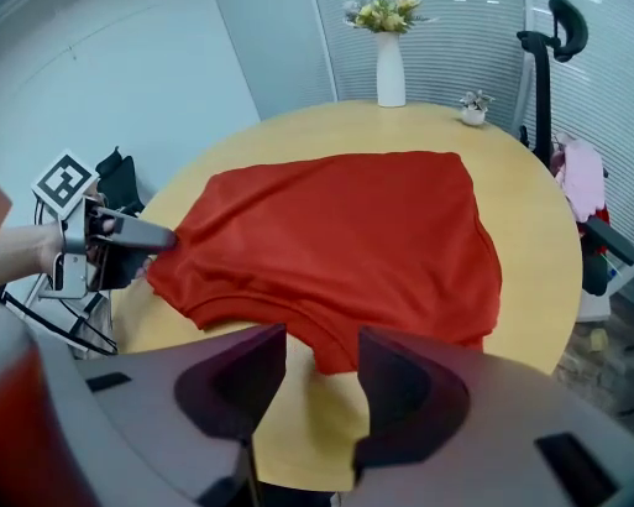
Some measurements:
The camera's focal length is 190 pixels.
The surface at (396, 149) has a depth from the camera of 30 centimetres.
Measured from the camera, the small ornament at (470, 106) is 28 centimetres away.
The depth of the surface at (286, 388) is 13 centimetres.
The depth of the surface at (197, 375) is 5 centimetres.
